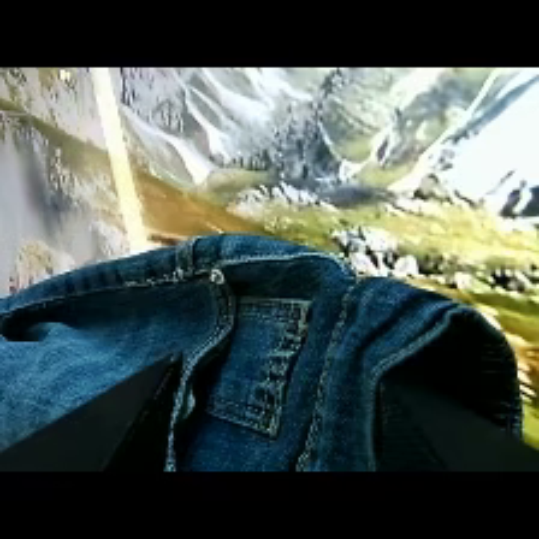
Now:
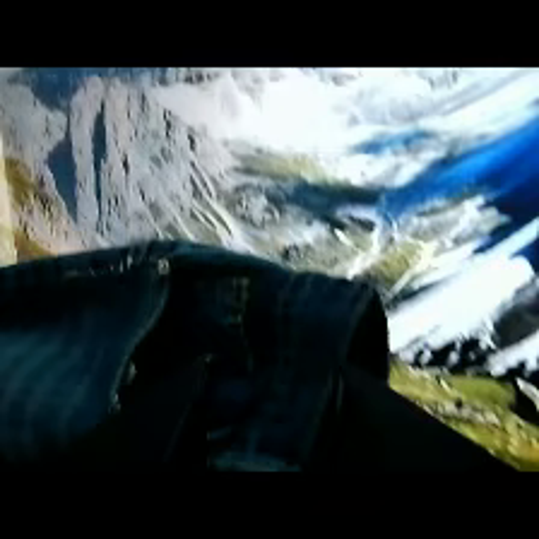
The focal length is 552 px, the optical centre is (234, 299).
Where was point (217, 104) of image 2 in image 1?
out of view
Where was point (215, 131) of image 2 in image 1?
out of view
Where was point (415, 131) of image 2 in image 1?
out of view
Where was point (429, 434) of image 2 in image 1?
on the gripper
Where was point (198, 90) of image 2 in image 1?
out of view
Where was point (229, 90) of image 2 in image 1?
out of view
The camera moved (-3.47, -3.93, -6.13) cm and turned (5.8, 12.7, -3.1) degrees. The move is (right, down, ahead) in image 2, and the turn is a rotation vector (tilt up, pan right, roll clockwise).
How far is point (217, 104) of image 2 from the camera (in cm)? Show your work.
In image 1: out of view, so can't triangulate
Estimated depth ≈ 31.3 cm
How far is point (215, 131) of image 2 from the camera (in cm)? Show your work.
In image 1: out of view, so can't triangulate
Estimated depth ≈ 31.5 cm
